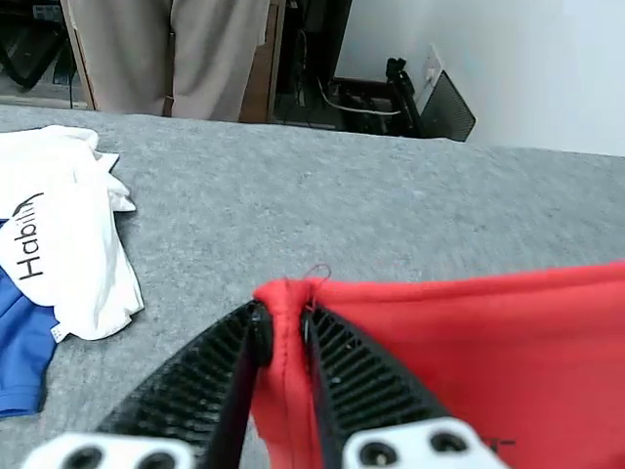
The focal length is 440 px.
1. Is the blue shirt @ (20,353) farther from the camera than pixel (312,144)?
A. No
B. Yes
A.
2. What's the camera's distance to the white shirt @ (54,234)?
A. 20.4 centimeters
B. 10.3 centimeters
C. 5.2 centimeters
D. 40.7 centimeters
D.
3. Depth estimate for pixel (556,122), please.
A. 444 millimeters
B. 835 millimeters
B.
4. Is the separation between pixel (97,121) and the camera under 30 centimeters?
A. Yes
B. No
B.
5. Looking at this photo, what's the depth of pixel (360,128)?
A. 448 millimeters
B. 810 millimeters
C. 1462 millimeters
C.
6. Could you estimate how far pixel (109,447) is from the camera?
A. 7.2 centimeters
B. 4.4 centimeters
A.
